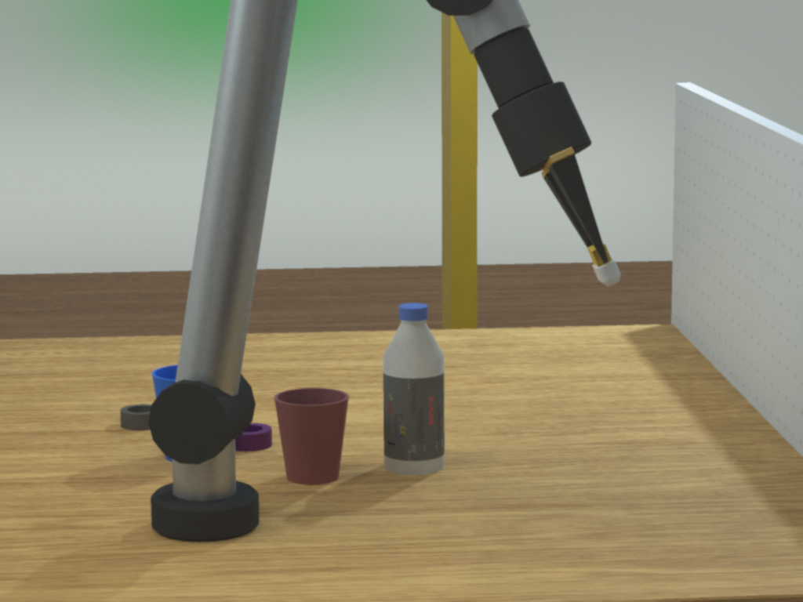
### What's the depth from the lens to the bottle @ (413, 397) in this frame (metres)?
About 2.26m

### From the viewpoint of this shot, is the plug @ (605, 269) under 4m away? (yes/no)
Yes

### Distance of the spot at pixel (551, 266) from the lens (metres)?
About 6.98m

